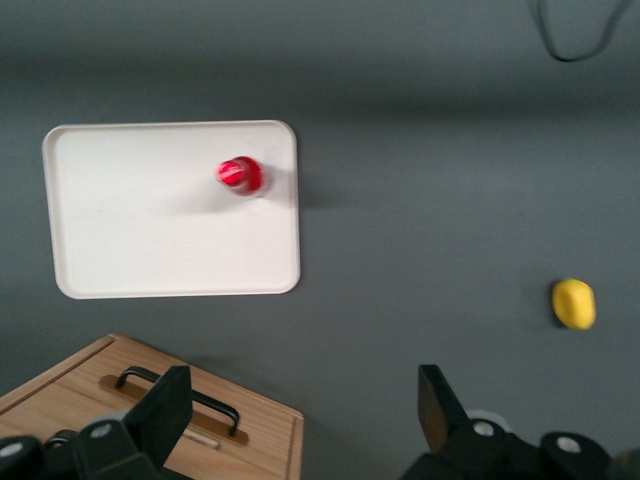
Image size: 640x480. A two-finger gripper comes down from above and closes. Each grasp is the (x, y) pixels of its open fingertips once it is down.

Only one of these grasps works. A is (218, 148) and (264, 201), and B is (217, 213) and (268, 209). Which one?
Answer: A

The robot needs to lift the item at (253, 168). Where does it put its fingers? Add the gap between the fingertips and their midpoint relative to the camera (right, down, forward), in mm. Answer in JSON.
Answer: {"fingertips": [[206, 169], [273, 183]], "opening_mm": 83, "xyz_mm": [-104, -79, 478]}

